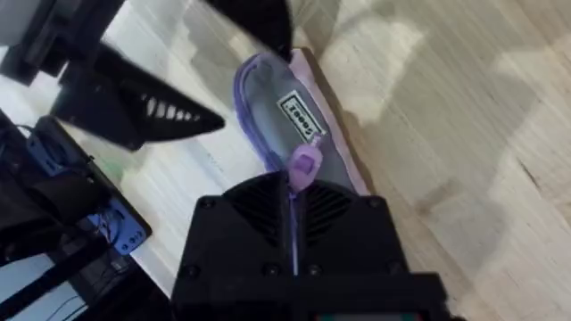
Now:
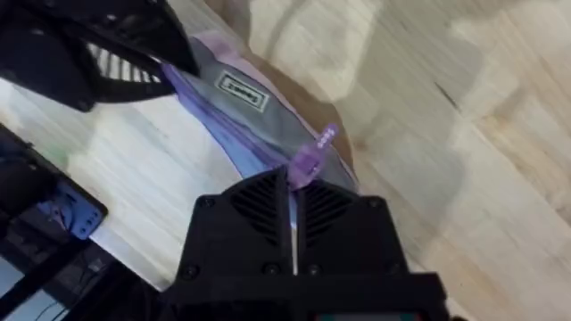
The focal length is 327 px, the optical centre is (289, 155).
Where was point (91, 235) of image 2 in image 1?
[132, 252]
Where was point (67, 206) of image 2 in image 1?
[115, 221]
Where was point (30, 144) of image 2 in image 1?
[91, 157]
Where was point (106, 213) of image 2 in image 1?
[150, 234]
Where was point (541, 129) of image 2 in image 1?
out of view
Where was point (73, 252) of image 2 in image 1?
[101, 250]
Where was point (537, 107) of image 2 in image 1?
out of view
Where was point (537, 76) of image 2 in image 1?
out of view
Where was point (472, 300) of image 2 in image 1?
out of view
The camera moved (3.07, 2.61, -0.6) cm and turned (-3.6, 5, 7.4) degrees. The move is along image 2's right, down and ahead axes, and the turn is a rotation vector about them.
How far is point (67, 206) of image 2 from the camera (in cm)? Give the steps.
In image 1: (115, 221)
Lens distortion: small
Without the rotation = (115, 221) rotated by (3.6, -5, -7.4) degrees = (88, 227)
Shift in x = 88 − 67 = 21 px
Pixels from centre = 88 − 289 = -201 px
Depth = (focal length × move right − pixels from centre × move ahead) ÷ shift = (327 × 3.07 − (-201) × (-0.6)) ÷ 21 = (1003.89 − 120.6) ÷ 21 = 883.29 ÷ 21 = 42.1 cm
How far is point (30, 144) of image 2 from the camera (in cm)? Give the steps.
In image 1: (91, 157)
Lens distortion: small
Without the rotation = (91, 157) rotated by (3.6, -5, -7.4) degrees = (51, 165)
Shift in x = 51 − 30 = 21 px
Pixels from centre = 51 − 289 = -238 px
Depth = (focal length × move right − pixels from centre × move ahead) ÷ shift = (327 × 3.07 − (-238) × (-0.6)) ÷ 21 = (1003.89 − 142.8) ÷ 21 = 861.09 ÷ 21 = 41.0 cm
